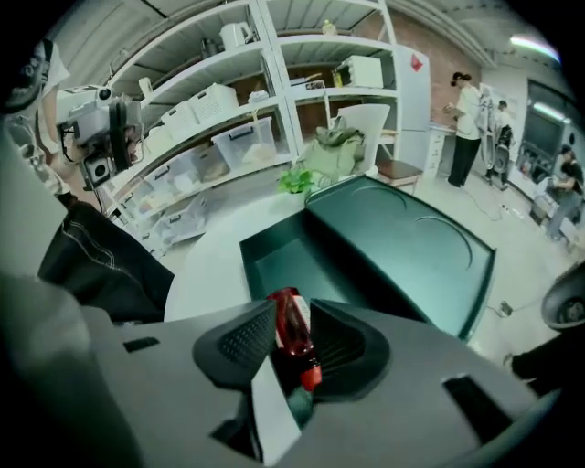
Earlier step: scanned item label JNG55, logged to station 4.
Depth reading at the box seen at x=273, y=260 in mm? 230 millimeters
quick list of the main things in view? gripper, small red item, green box, plant, backpack, shelves, people
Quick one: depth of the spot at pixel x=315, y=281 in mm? 185 millimeters
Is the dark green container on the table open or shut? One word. open
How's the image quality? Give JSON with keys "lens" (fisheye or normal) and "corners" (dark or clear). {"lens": "fisheye", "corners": "dark"}
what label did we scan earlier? JNG55
